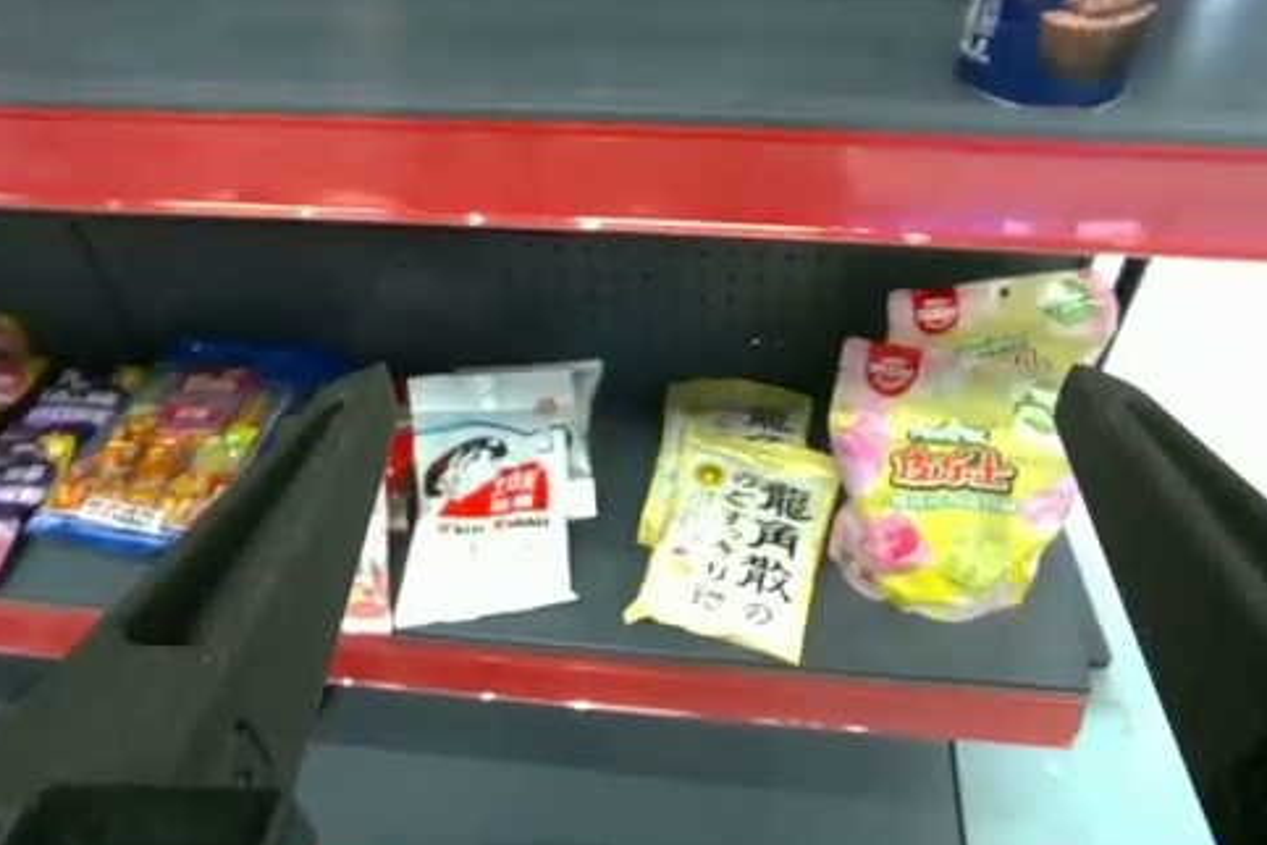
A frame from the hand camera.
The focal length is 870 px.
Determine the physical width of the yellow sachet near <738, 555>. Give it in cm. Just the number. 11.9
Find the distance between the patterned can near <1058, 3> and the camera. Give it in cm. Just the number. 30.5
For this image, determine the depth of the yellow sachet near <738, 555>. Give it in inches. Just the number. 26.7
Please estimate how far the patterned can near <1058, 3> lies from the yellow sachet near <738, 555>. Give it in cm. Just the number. 45.4
